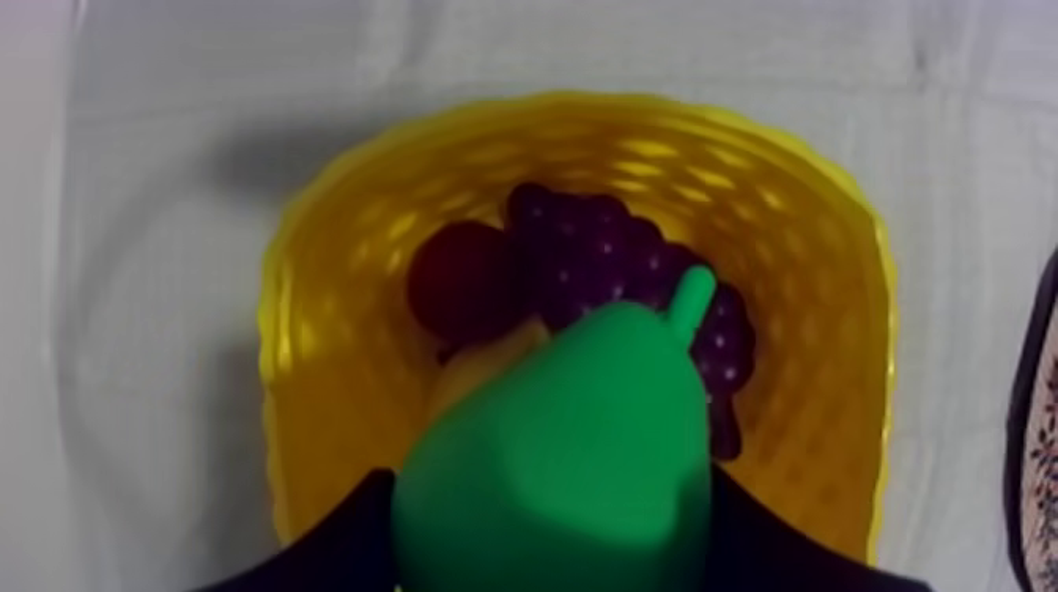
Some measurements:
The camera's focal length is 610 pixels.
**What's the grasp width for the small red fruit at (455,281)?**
46 millimetres

